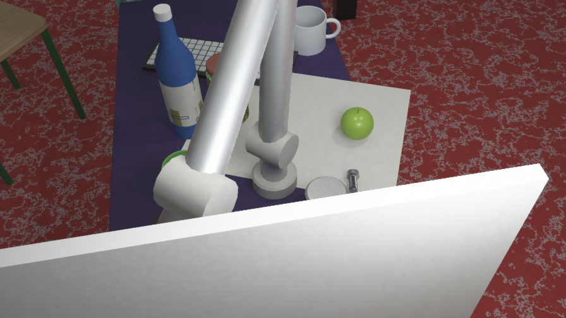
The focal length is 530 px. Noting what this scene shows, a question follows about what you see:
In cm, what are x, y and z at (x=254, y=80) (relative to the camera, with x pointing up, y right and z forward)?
(9.7, -3.5, 65.6)

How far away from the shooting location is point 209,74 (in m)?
1.060

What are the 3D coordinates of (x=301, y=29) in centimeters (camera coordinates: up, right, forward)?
(30.6, 4.4, 125.2)

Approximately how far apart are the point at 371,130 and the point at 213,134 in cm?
54.9

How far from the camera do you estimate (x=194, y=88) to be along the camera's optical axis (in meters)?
1.053

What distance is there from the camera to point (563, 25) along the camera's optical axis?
2.435 m

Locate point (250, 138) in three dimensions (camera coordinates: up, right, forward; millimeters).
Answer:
(37, -58, 950)

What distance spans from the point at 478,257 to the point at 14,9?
1.803 metres

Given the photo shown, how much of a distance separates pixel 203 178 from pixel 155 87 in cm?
71.2

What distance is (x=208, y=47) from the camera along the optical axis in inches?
51.82

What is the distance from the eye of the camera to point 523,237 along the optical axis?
172.4cm

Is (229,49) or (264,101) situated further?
(264,101)

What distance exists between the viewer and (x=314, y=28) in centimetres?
125.0

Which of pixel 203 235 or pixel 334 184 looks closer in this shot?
pixel 203 235

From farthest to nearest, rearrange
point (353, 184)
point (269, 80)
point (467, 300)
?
point (353, 184) > point (269, 80) > point (467, 300)

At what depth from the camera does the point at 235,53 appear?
0.641m

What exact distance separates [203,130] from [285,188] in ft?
1.345

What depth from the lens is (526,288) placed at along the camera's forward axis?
1610mm

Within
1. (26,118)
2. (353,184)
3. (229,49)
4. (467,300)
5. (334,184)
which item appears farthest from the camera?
(26,118)

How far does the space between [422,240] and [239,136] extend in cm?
62.8

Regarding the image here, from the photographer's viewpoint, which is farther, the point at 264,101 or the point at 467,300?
the point at 264,101

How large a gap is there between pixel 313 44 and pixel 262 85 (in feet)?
1.514

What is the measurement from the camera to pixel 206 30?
138.9cm
